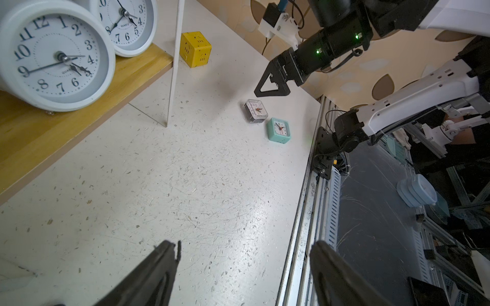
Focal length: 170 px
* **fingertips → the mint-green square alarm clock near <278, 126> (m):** 0.43
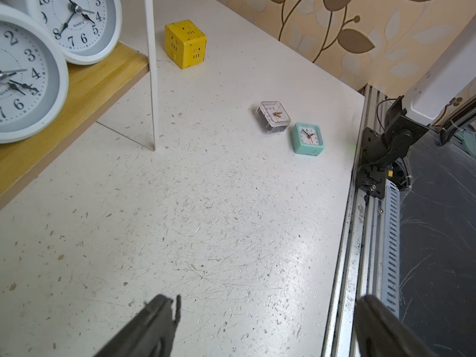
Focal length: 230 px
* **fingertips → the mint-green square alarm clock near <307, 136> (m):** 0.43
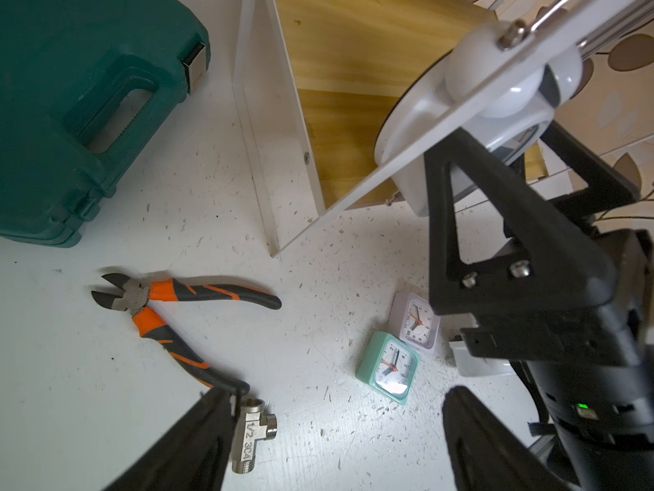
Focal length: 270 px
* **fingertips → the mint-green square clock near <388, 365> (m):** 0.24
